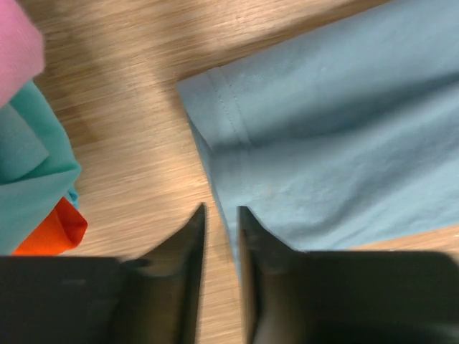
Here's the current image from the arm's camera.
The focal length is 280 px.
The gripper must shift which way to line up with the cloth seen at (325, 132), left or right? right
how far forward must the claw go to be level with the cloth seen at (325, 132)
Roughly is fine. about 5 cm
